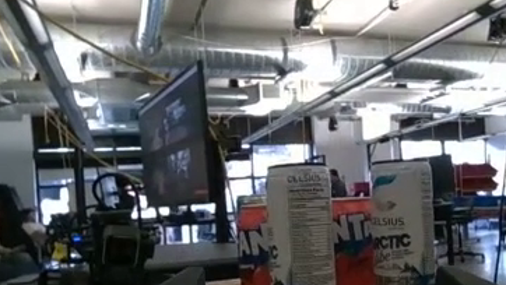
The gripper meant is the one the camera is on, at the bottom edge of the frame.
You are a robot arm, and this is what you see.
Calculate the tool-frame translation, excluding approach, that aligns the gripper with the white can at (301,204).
right by 0.004 meters, then down by 0.075 meters
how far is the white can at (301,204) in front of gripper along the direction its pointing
0.253 meters
